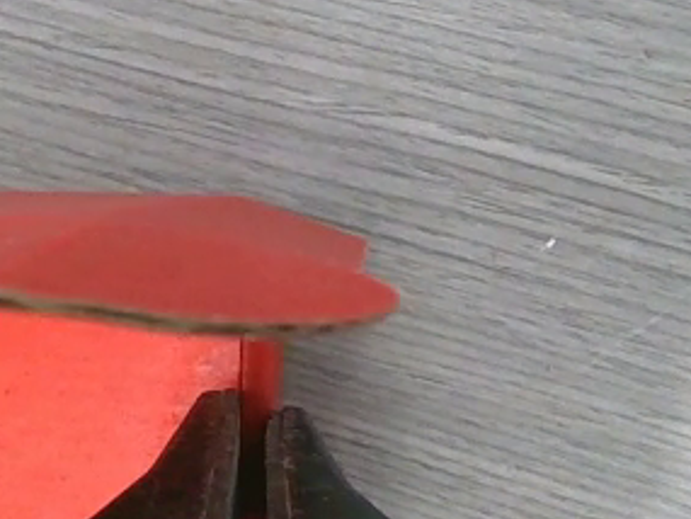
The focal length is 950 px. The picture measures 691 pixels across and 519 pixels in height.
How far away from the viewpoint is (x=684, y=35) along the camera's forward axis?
16.7 centimetres

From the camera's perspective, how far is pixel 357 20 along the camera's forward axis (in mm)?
171

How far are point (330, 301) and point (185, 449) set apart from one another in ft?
0.163

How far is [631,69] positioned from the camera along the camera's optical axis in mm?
167

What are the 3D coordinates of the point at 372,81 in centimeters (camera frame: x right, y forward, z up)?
(0.4, 17.0, 3.1)

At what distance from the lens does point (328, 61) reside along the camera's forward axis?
6.72 inches

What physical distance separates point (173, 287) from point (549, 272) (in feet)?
0.210

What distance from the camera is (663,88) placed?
0.546 ft

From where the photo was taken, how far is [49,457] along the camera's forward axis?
165mm

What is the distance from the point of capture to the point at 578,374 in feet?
0.538

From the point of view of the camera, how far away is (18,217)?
0.550 feet

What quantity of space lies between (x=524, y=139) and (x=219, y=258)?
0.056 m

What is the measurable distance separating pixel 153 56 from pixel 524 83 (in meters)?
0.066

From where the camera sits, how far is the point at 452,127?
0.168 metres

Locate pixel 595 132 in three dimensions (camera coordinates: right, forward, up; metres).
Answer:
(0.042, 0.167, 0.021)

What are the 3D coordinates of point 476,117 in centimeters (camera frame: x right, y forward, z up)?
(2.2, 16.8, 2.4)

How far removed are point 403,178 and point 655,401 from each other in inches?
2.24

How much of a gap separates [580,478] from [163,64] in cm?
10.3
